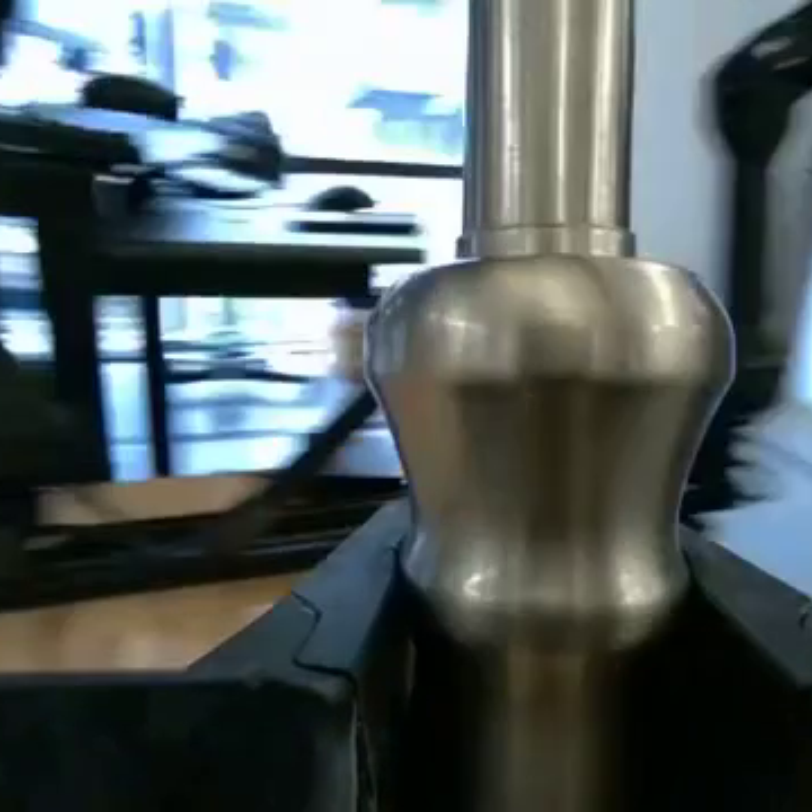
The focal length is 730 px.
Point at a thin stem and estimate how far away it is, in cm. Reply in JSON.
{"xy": [549, 113], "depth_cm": 7.0}
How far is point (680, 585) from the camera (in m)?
0.078
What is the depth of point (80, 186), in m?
0.693
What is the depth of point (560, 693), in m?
0.072
